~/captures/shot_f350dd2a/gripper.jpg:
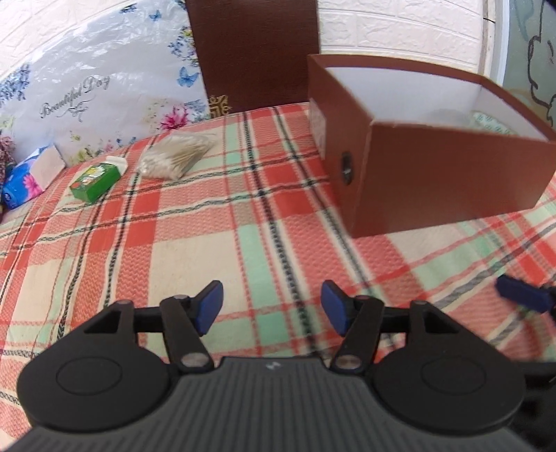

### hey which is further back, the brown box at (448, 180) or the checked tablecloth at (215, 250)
It's the checked tablecloth.

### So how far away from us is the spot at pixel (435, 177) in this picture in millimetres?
155 mm from the camera.

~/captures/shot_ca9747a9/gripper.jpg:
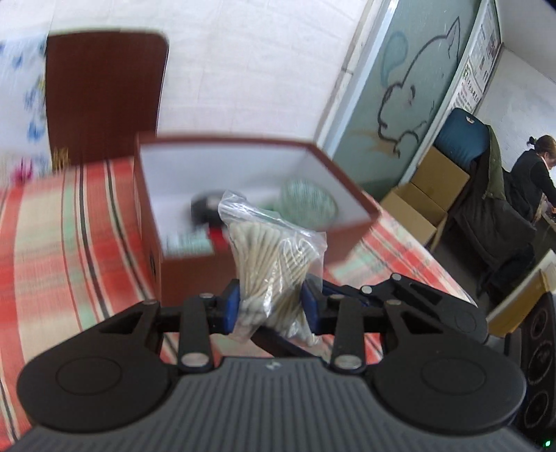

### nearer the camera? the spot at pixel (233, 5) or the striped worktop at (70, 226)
I'd say the striped worktop at (70, 226).

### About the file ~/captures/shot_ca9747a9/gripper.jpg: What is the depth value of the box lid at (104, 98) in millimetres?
Around 319 mm.

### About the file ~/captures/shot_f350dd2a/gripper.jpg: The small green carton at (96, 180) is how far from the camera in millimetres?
277 mm from the camera.

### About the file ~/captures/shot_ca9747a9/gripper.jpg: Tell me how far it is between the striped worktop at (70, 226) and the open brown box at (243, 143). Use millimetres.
I'd say 273 mm.

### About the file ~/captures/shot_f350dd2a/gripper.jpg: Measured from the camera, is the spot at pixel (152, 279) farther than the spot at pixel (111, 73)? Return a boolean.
False

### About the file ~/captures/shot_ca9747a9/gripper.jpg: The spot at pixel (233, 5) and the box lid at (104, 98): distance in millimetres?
About 284 mm.

